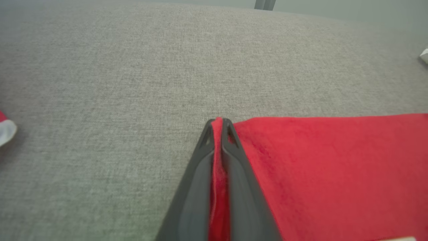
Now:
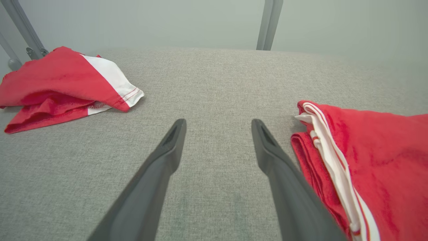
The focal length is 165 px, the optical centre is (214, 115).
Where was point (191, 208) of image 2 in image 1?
out of view
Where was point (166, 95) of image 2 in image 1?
[79, 124]
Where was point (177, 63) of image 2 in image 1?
[123, 33]
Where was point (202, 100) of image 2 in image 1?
[169, 140]
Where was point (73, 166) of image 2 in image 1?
out of view
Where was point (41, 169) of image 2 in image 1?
out of view
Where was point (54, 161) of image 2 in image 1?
out of view
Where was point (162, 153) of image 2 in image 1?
moved
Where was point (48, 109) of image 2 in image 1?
out of view
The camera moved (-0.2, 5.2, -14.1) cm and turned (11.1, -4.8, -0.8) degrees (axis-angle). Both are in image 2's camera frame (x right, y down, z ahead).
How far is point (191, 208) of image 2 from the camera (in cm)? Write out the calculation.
Same point in image 1: out of view, so can't triangulate
Estimated depth ≈ 13.9 cm
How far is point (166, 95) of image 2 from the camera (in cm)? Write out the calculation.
Same point in image 1: (79, 124)
Lens distortion: small
Without the rotation = (79, 124) rotated by (-11.1, 4.8, 0.8) degrees = (97, 153)
Disparity in x = 97 − 166 = -69 px
Pixels from centre = 97 − 214 = -117 px
Depth = (focal length × move right − pixels from centre × move ahead) ÷ disparity = (165 × (-0.2) − (-117) × (-14.1)) ÷ (-69) = (-33 − 1649.7) ÷ (-69) = -1682.7 ÷ (-69) = 24.4 cm
